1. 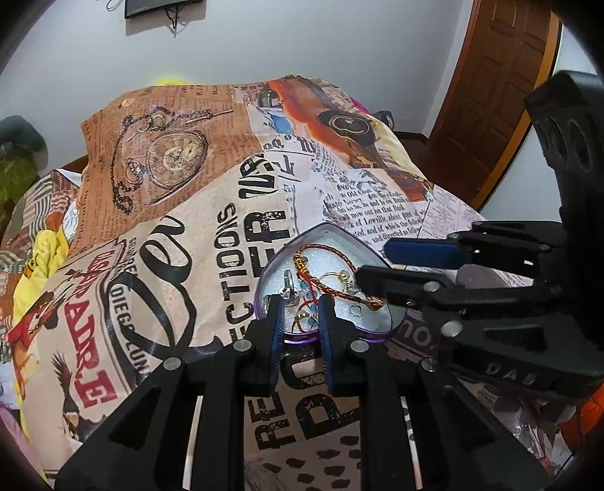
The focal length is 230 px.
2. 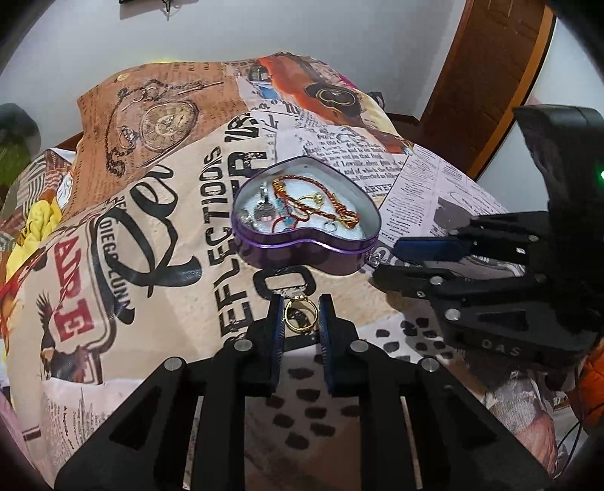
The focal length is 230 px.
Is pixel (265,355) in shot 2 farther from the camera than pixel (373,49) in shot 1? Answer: no
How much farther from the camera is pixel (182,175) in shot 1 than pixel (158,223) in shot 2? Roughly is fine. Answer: 178 mm
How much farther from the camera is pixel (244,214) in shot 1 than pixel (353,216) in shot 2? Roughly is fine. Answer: 39 mm
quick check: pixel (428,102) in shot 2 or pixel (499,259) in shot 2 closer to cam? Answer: pixel (499,259) in shot 2
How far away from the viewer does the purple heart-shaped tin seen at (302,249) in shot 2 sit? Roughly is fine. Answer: about 146 mm
